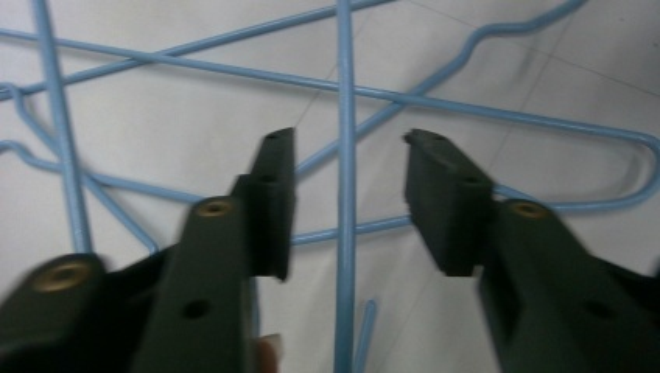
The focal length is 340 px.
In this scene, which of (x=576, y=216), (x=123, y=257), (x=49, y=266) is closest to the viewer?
(x=49, y=266)

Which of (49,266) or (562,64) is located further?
(562,64)

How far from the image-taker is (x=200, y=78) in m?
0.190

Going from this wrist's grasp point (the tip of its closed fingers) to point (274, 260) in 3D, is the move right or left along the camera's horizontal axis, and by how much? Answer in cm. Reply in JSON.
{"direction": "left", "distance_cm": 1.8}

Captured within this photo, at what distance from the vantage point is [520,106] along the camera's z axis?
15.9 centimetres

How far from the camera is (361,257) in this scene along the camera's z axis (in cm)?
15.3

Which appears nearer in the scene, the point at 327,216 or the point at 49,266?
the point at 49,266

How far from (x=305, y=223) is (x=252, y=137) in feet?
0.177

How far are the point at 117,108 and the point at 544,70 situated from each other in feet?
0.748

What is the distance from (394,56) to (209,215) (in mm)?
139

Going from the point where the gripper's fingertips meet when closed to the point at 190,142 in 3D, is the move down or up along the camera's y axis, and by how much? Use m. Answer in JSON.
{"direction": "up", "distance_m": 0.019}

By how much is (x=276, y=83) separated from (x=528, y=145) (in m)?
0.129

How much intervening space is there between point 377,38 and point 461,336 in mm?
150

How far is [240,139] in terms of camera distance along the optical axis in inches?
6.96

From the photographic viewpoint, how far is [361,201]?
0.159 m

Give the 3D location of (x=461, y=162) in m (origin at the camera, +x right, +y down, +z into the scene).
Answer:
(0.033, -0.006, 0.084)

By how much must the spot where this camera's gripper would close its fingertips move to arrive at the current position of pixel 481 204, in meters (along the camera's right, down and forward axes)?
(0.030, 0.009, -0.030)

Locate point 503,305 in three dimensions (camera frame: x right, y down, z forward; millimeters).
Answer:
(36, 25, 70)

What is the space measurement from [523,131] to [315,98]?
0.334ft

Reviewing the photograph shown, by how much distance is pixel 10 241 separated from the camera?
18.1 centimetres

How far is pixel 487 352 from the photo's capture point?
0.446ft

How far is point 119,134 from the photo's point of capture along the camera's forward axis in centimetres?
18.9

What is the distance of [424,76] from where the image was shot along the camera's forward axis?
17.0 centimetres

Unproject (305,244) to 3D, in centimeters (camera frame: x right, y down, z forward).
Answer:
(-1.1, 2.7, 15.8)

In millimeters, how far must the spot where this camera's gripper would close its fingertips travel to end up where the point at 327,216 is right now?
56

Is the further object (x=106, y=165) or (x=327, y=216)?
(x=106, y=165)

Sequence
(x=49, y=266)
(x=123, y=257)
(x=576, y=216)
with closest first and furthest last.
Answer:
(x=49, y=266), (x=576, y=216), (x=123, y=257)
